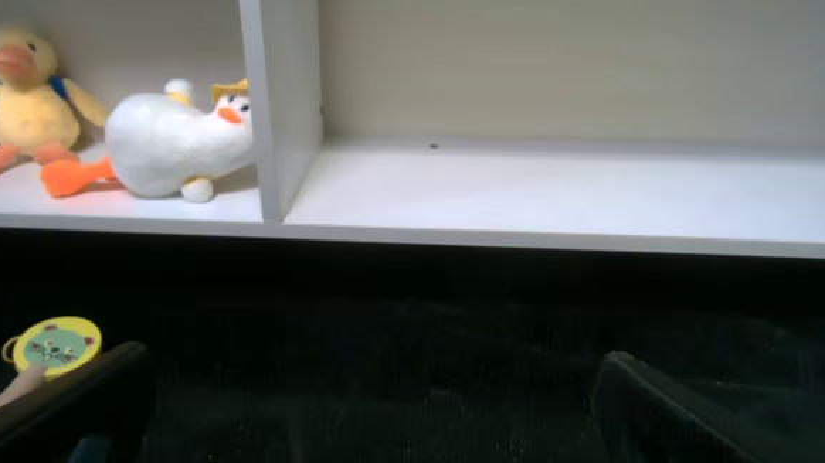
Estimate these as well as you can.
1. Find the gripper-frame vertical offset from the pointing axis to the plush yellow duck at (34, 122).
It's 4.4 cm down in the gripper's frame.
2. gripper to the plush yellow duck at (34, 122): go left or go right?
From what I can see, left.
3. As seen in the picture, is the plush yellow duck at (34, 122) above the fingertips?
Yes.
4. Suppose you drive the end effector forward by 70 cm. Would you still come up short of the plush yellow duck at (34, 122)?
No.
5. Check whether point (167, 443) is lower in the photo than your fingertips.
Yes.
